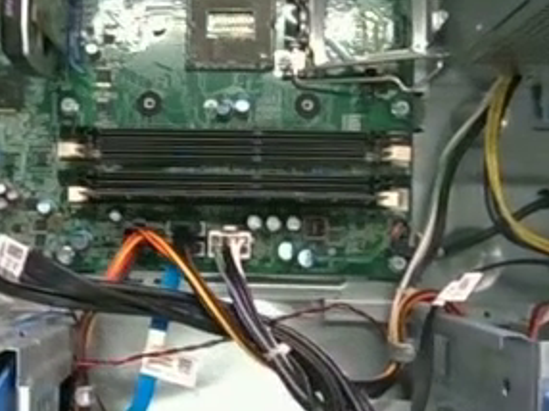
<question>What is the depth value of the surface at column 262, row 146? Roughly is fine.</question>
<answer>about 36 centimeters</answer>
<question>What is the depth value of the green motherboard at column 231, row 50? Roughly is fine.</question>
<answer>about 36 centimeters</answer>
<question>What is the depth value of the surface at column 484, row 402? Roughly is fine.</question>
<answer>about 26 centimeters</answer>
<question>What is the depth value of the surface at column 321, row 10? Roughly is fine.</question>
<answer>about 36 centimeters</answer>
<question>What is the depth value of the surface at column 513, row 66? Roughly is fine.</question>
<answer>about 35 centimeters</answer>
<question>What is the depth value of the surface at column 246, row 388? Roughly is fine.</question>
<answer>about 38 centimeters</answer>
